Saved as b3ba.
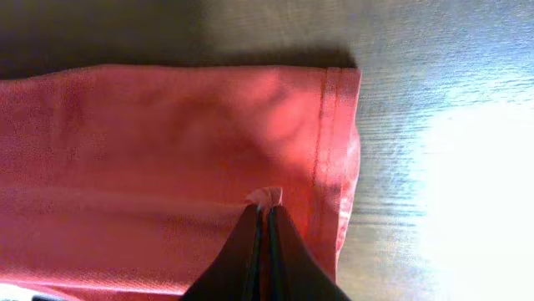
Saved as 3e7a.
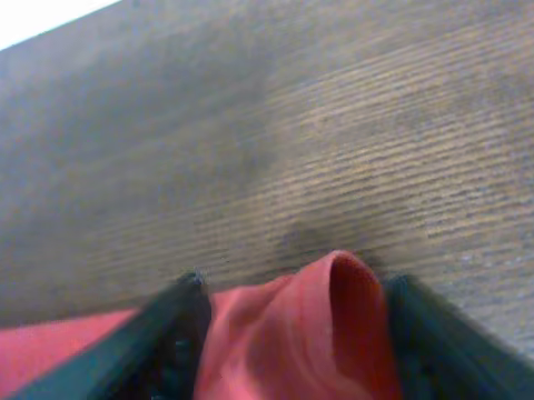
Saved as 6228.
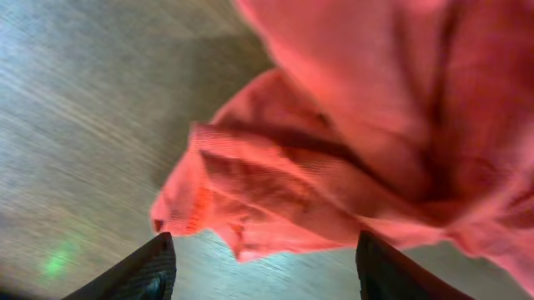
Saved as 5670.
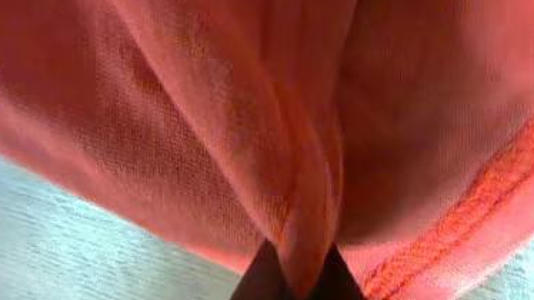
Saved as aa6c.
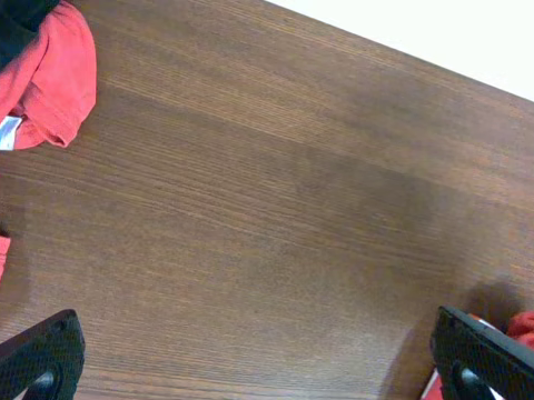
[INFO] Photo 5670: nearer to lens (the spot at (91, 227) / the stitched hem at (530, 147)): The stitched hem at (530, 147)
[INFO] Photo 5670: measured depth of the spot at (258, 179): 93 millimeters
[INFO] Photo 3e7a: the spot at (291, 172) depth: 125 millimeters
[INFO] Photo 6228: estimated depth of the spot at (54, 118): 112 millimeters
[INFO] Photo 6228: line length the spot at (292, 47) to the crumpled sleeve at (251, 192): 50 millimeters
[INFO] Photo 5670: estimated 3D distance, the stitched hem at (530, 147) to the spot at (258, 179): 51 millimeters
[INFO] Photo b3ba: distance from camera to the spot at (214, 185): 159 millimeters
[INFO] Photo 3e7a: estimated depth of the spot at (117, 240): 142 millimeters
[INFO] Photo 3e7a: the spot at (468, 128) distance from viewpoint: 109 millimeters
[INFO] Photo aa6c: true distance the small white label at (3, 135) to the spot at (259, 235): 240 millimeters
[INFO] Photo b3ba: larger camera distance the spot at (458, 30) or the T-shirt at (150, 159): The T-shirt at (150, 159)
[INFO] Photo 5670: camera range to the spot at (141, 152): 104 millimeters
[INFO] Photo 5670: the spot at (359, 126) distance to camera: 89 millimeters
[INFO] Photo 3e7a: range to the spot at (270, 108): 137 millimeters
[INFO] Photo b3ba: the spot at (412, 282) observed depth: 209 millimeters
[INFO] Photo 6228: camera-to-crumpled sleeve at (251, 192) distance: 96 millimeters
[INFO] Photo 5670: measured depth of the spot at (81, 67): 104 millimeters
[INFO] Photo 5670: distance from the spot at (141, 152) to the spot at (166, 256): 36 millimeters
